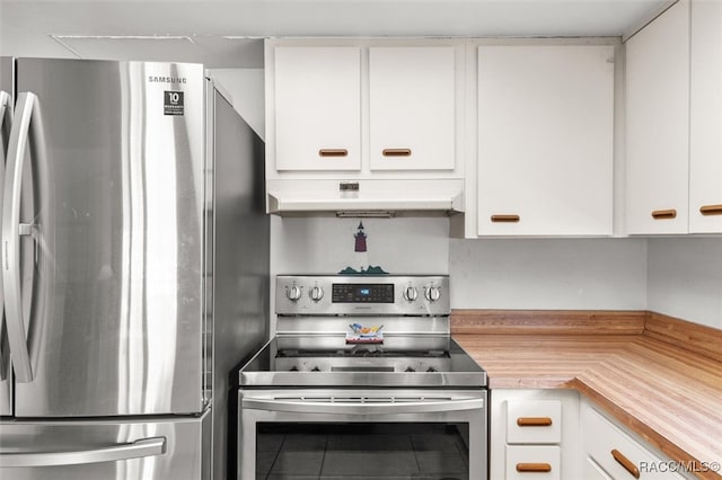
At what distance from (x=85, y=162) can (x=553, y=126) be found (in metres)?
1.62

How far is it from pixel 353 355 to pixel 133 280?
0.91m

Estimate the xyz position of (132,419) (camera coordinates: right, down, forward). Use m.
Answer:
(-0.63, 0.49, 1.35)

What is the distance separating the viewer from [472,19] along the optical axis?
1797 mm

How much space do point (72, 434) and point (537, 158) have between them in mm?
1792

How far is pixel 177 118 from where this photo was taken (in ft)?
4.39

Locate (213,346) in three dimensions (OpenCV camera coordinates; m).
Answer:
(-0.42, 0.31, 1.42)

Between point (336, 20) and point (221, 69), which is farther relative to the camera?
point (221, 69)

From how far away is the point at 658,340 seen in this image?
2.08 metres

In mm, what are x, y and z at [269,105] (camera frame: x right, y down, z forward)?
(-357, -523, 1913)

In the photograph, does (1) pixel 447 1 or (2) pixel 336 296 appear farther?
(2) pixel 336 296

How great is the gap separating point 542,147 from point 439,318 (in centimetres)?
83

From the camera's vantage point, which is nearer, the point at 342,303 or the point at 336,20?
the point at 336,20

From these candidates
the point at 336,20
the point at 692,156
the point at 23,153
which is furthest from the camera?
the point at 336,20

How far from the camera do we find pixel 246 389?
156 centimetres

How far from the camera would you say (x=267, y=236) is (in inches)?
87.8

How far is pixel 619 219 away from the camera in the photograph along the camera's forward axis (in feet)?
6.31

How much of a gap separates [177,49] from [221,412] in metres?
1.48

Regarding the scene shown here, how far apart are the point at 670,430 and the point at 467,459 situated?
0.63 meters

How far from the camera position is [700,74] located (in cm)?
146

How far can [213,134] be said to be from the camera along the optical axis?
1399 mm

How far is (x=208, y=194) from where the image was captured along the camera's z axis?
4.51 ft

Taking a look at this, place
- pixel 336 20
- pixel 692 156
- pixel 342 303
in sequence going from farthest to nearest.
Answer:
pixel 342 303, pixel 336 20, pixel 692 156
